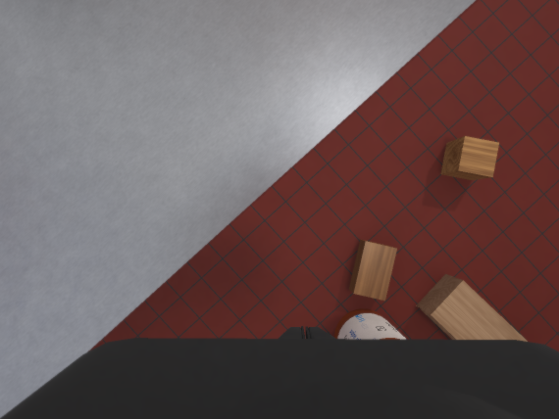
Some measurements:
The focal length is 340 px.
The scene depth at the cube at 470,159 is 30.8 cm.
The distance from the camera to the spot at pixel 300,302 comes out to 33.6 cm.
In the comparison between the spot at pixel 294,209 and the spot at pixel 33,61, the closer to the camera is the spot at pixel 294,209.
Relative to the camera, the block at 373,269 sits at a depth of 31.9 cm.
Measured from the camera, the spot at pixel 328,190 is 33.7 cm away.
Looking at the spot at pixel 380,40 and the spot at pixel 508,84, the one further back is the spot at pixel 380,40.
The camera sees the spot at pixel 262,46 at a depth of 107.6 cm.
